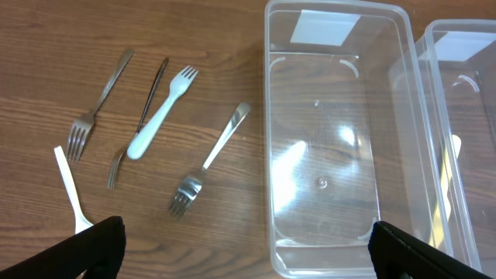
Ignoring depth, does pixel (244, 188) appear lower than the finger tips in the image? No.
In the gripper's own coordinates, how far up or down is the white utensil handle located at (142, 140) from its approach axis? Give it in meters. It's 0.080 meters down.
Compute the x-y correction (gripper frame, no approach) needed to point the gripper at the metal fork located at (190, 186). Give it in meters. Go 0.078 meters to the left and 0.132 meters down.
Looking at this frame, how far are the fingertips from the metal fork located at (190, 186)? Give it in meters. 0.255 meters from the fingertips.
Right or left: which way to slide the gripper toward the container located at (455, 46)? For the container located at (455, 46), it's right.
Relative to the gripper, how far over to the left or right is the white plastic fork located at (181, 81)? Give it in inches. Roughly 3.9 inches to the left.
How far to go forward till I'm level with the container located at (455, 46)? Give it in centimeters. 31.8 centimeters from the fingertips.
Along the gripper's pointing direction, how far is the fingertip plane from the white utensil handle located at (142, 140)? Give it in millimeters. Around 237 millimeters forward.
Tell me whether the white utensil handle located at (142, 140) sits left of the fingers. Yes.
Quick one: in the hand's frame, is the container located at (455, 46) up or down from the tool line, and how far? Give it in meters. The up/down move of the end effector in its own frame that lines it up with the container located at (455, 46) is 0.035 meters up.
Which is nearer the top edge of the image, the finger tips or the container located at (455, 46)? The container located at (455, 46) is nearer the top of the image than the finger tips.
